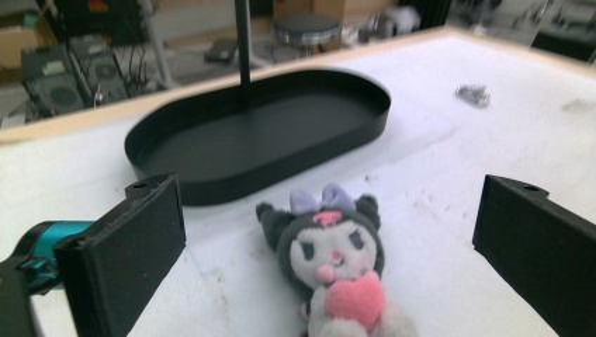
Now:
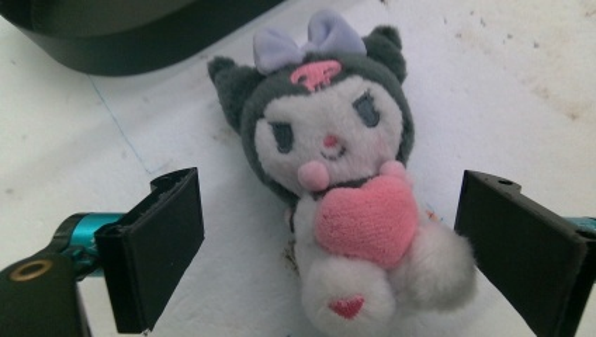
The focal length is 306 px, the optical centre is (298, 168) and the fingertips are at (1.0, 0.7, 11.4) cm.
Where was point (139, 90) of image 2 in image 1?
[201, 217]
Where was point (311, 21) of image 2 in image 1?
[324, 189]
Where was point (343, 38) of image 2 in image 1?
[343, 200]
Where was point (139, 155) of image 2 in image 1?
[197, 261]
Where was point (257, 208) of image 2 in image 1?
[280, 306]
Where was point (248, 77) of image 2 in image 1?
[284, 217]
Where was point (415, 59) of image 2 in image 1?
[388, 217]
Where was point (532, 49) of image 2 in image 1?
[462, 218]
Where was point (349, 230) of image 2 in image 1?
[346, 301]
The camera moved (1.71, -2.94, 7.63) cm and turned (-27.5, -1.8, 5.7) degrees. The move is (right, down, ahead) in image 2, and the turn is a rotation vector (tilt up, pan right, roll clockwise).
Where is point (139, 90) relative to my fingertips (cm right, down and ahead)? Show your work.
Same point in image 1: (201, 217)
Lens distortion: small
With the camera's turn undone = (201, 217) rotated by (27.5, 1.8, -5.7) degrees = (207, 76)
Shift in x = 207 - 139 = 68 px
Pixels from centre = 207 - 298 = -91 px
Depth = (focal length × move right - pixels from centre × move ahead) / shift = (306 × 1.71 - (-91) × 7.63) / 68 = (523.26 - (-694.33)) / 68 = 1217.59 / 68 = 17.9 cm
Right of the camera = (x - centre x) × depth / focal length = (139 - 298) × 17.9 / 306 = -9.3 cm
Down from the camera = (y - centre y) × depth / focal length = (90 - 168) × 17.9 / 306 = -4.6 cm
From the fingertips = (right, down, depth) - fingertips = (-9.3, -4.6, 17.9) - (1.0, 0.7, 11.4) = (-10.3, -5.3, 6.5) cm
Between the fingers? no
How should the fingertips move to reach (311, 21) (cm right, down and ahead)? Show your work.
Same point in image 1: (324, 189)
Lens distortion: small
With the camera's turn undone = (324, 189) rotated by (27.5, 1.8, -5.7) degrees = (331, 31)
Shift in x = 331 - 311 = 20 px
Pixels from centre = 331 - 298 = 33 px
Depth = (focal length × move right - pixels from centre × move ahead) / shift = (306 × 1.71 - 33 × 7.63) / 20 = (523.26 - 251.79) / 20 = 271.47 / 20 = 13.6 cm
Right of the camera = (x - centre x) × depth / focal length = (311 - 298) × 13.6 / 306 = 0.6 cm
Down from the camera = (y - centre y) × depth / focal length = (21 - 168) × 13.6 / 306 = -6.5 cm
From the fingertips = (right, down, depth) - fingertips = (0.6, -6.5, 13.6) - (1.0, 0.7, 11.4) = (-0.4, -7.2, 2.2) cm
Between the fingers? no
